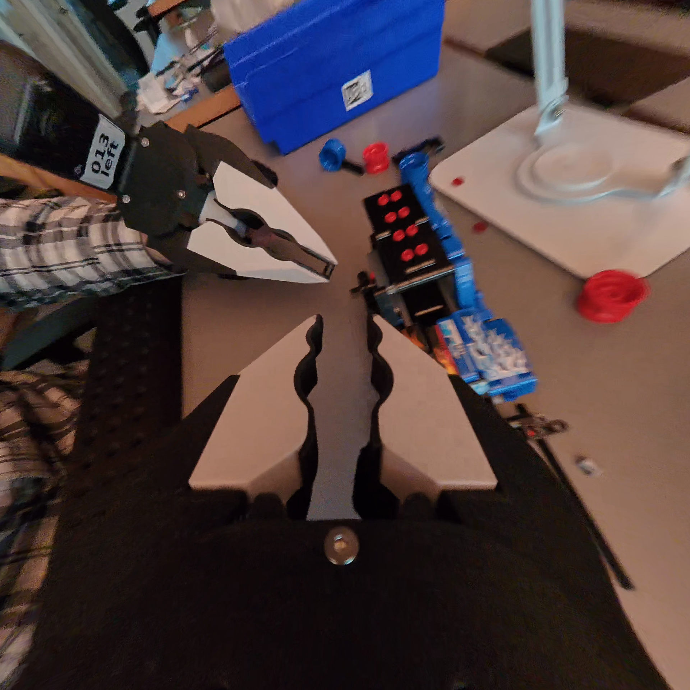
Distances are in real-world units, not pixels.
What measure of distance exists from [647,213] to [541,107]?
5.80 inches

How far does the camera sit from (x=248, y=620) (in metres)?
0.041

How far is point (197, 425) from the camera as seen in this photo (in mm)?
75

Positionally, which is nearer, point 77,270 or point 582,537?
point 582,537

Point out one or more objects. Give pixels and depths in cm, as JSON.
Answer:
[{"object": "grey-brown worktop", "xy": [234, 326], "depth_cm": 29.6}, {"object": "blue plastic bin", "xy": [336, 74], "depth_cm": 38.7}, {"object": "blue side strip", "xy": [466, 282], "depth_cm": 16.1}]

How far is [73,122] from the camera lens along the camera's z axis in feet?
0.493

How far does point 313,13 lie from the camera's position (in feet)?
1.561

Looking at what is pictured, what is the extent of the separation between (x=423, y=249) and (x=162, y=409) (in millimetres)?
244

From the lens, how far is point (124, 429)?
24.2cm

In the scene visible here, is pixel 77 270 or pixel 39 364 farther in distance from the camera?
pixel 39 364

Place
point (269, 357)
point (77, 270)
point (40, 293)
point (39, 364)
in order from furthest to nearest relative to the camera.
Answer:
point (39, 364) → point (40, 293) → point (77, 270) → point (269, 357)

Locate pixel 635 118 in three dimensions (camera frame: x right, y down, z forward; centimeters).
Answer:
(28.6, -22.3, 28.5)

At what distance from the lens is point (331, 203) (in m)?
0.355

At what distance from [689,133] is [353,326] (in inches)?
13.60

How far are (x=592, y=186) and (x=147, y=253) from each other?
41.7cm

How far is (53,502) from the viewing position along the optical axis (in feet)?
0.826

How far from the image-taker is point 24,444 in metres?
0.245

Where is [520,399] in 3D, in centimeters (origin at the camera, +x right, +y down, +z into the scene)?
(11.6, 3.6, 19.1)
